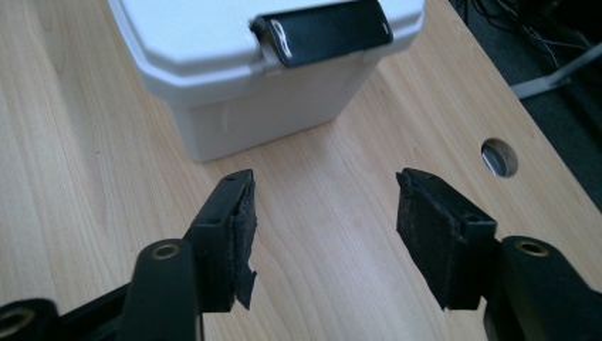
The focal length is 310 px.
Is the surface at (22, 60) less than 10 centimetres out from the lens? no
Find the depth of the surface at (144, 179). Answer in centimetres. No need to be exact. about 25 centimetres
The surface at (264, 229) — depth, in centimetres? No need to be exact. about 26 centimetres
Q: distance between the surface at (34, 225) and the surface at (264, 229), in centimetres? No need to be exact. about 17 centimetres
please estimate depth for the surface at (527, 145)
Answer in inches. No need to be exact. about 14 inches
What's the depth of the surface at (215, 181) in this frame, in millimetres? about 267 millimetres
